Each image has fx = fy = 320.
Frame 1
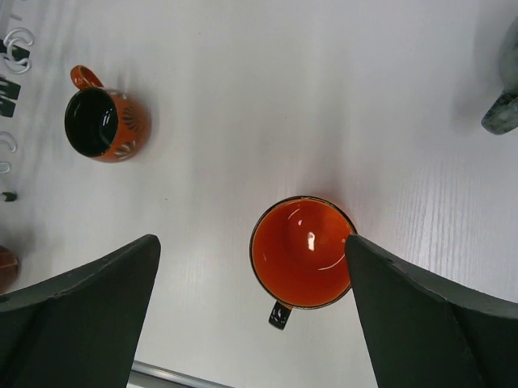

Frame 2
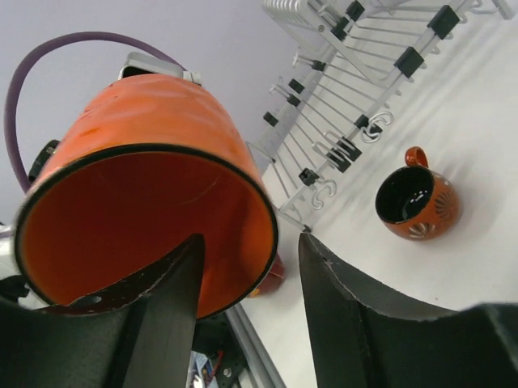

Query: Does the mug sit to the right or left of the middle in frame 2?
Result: Right
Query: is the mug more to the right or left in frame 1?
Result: Left
